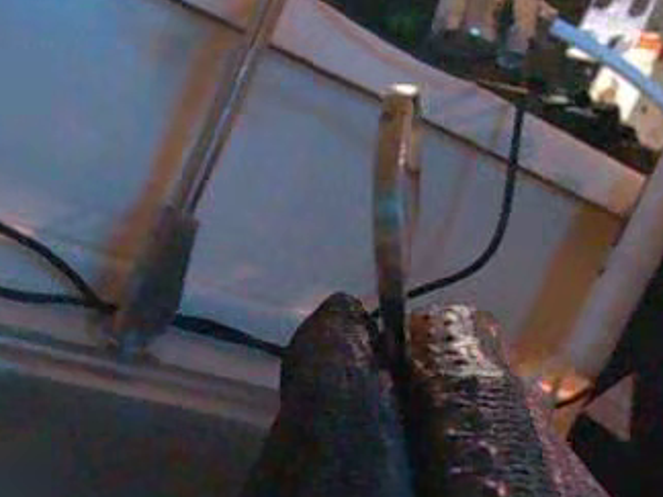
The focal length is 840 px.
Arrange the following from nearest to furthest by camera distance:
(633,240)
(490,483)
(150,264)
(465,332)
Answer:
(490,483) → (465,332) → (150,264) → (633,240)

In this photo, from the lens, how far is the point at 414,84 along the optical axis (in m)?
0.55

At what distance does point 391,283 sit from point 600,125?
622 millimetres

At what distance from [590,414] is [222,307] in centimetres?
26.3

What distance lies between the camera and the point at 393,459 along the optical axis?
2.66 inches

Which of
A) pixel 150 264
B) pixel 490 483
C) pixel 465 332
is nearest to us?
pixel 490 483

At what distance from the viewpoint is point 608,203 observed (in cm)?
66.2

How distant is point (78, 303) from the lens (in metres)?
0.50

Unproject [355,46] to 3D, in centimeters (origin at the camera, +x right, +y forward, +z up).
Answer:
(1.5, 51.8, 12.6)

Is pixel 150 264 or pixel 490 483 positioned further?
pixel 150 264

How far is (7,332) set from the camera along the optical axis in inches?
17.18

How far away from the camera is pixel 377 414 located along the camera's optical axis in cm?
7.3

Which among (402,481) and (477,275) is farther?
(477,275)

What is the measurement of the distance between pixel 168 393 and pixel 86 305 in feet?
0.27

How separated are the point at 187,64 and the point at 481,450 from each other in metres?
0.46

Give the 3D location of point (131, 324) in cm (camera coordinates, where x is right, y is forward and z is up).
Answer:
(-11.2, 46.3, -4.3)

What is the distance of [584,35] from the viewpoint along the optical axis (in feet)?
1.11

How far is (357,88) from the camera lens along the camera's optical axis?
0.54 meters

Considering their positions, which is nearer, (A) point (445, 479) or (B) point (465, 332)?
(A) point (445, 479)

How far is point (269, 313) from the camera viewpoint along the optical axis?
22.82 inches

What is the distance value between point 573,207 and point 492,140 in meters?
0.12

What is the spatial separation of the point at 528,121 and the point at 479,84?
2.00 inches

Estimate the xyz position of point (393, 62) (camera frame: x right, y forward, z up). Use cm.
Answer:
(4.0, 53.3, 11.9)
